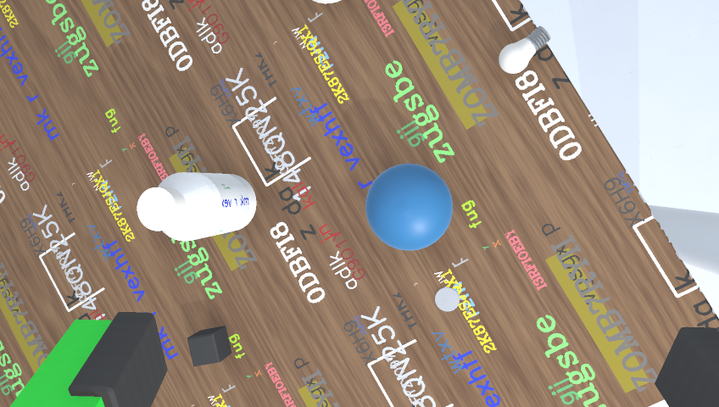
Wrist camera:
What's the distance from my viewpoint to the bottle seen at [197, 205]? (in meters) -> about 0.348 m
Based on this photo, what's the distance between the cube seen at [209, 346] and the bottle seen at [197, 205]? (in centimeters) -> about 14.2 cm
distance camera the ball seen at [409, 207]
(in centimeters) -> about 33.9 cm
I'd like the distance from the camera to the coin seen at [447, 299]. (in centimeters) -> about 40.1 cm
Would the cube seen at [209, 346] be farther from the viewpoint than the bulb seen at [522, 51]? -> yes
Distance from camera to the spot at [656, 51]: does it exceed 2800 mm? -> no
